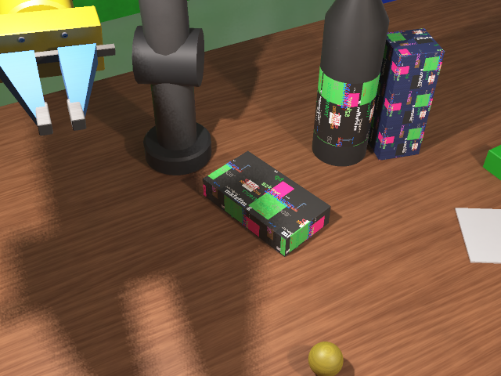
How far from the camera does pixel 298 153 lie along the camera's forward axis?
1.004 m

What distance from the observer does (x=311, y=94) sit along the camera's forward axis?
3.698 ft

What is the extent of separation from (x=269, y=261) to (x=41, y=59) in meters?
0.432

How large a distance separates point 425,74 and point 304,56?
1.214 feet

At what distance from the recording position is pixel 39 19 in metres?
0.512

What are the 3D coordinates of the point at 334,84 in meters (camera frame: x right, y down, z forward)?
(0.120, -0.148, 0.887)

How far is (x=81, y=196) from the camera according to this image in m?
0.928

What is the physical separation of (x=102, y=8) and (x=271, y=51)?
6.935 feet

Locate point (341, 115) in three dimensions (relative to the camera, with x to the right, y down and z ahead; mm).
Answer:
(134, -107, 916)

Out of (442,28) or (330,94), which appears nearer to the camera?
(330,94)

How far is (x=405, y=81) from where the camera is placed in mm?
896

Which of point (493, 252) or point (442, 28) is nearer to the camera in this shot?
point (493, 252)

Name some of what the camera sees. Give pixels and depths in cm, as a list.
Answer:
- box (266, 202): 87.1 cm

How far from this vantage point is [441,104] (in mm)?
1108

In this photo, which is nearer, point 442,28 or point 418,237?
point 418,237

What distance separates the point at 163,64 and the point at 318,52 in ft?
1.563

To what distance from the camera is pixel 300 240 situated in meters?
0.854

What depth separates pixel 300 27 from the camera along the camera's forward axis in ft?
4.287
